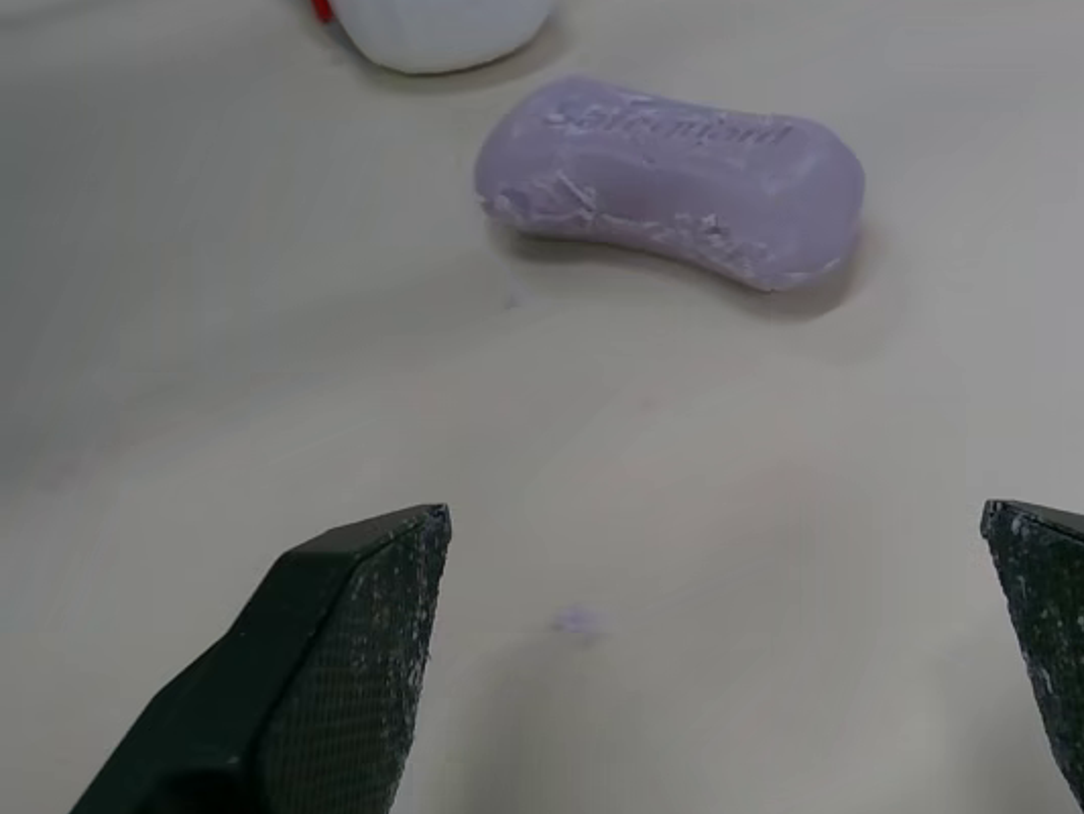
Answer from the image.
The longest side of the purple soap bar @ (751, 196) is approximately 8.2 cm.
